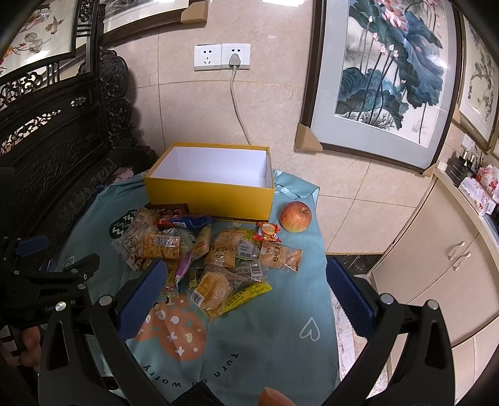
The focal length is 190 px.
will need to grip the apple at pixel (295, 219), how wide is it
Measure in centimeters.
8 cm

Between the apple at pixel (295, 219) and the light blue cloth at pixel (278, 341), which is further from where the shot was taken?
the apple

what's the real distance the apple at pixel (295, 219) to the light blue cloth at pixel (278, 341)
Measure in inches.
11 in

